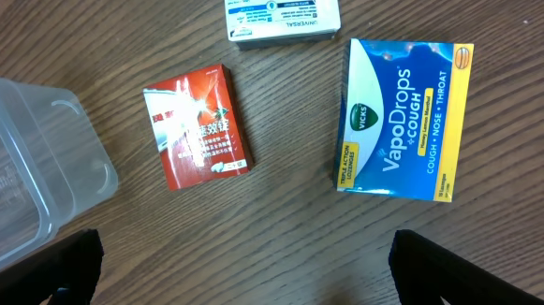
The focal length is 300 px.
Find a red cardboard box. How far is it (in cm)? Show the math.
Location: (198, 128)
Opposite edges: (183, 75), (211, 179)
Apparent span = √((211 − 183)² + (179 − 75)²) = 108 px
Actual span ≈ 8.5 cm
Depth = focal length × actual span ÷ apparent span = 300 × 8.5 ÷ 108 = 23.6 cm
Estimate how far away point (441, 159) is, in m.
0.212
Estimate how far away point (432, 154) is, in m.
0.213
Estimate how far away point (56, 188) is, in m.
0.206
